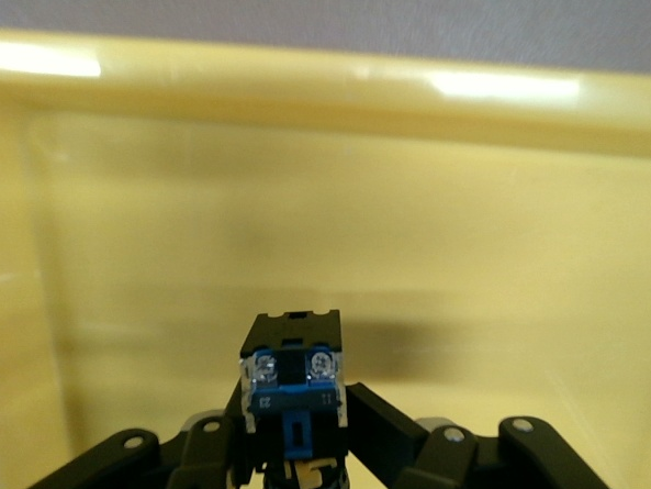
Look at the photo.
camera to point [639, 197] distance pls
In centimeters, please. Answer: 14.9 centimeters
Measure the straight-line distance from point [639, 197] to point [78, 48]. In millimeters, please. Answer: 197 millimeters
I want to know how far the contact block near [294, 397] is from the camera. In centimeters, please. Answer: 11.2 centimeters
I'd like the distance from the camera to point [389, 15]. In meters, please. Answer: 0.137 meters
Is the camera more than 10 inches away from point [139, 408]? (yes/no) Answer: no
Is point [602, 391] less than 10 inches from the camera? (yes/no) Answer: yes
